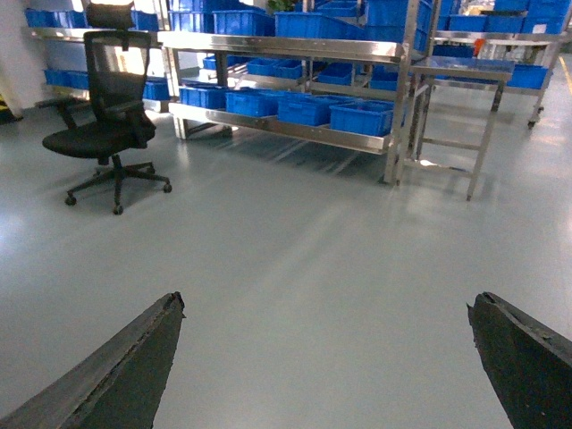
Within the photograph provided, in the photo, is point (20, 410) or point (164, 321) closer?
point (20, 410)

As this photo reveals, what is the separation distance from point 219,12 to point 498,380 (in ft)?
9.269

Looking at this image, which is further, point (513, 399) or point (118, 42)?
point (118, 42)

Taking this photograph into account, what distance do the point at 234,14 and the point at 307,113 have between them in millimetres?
811

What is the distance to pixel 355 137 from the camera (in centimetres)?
232.8

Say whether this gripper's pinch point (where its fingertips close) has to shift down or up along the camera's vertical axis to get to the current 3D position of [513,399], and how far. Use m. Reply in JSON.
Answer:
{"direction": "down", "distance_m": 0.019}

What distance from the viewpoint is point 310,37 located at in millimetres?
2235

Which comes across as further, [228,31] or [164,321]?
[228,31]

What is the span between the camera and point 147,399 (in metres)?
0.082

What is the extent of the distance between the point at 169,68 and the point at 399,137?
195.3cm

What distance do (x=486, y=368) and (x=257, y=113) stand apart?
270.0 centimetres

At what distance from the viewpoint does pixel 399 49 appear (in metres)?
2.021

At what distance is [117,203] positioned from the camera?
2.124 meters

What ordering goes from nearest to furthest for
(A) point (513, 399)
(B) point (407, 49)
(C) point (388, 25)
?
(A) point (513, 399)
(B) point (407, 49)
(C) point (388, 25)

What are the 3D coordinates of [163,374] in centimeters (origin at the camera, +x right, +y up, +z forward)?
(-3.2, -3.8, 8.9)

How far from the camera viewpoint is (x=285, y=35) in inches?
91.02

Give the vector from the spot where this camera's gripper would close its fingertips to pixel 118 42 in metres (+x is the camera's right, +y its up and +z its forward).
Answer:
(-1.056, 1.113, 2.058)

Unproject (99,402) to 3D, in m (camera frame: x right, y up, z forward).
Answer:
(-0.034, -0.032, 0.064)

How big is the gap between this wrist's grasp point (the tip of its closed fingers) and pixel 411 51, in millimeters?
2314

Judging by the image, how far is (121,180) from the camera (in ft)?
7.427

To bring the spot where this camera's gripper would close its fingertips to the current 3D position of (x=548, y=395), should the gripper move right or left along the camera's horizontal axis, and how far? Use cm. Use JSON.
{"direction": "right", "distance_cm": 4.4}

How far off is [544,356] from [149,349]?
8.5 cm

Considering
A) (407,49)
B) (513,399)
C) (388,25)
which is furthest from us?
(388,25)

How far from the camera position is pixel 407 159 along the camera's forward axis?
95.54 inches

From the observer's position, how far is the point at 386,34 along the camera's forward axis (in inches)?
94.75

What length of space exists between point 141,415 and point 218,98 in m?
2.997

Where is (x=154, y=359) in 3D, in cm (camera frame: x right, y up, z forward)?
(-3.2, -3.2, 8.3)
